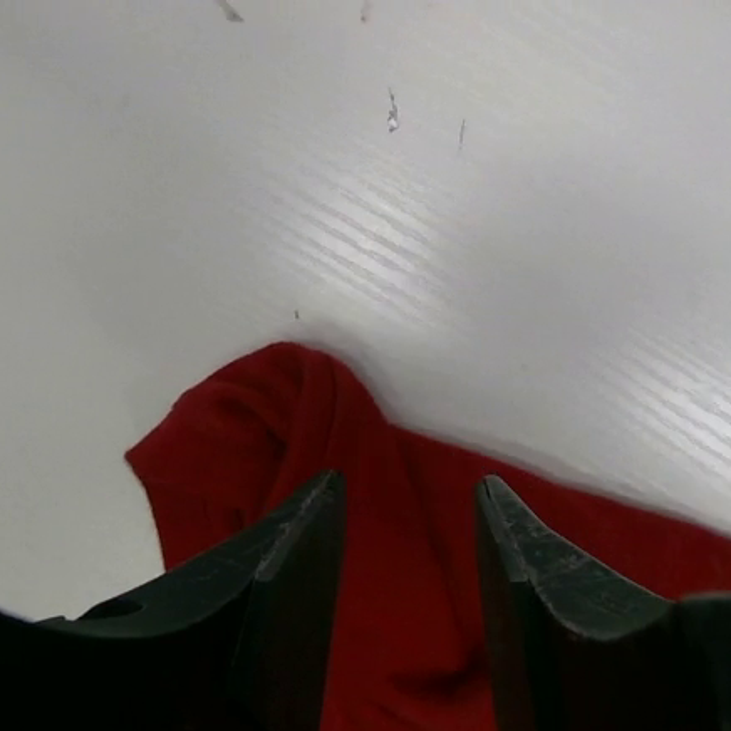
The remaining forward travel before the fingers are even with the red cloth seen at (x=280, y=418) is 4 cm.
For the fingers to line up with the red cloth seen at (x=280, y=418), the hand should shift 4 cm to the left.
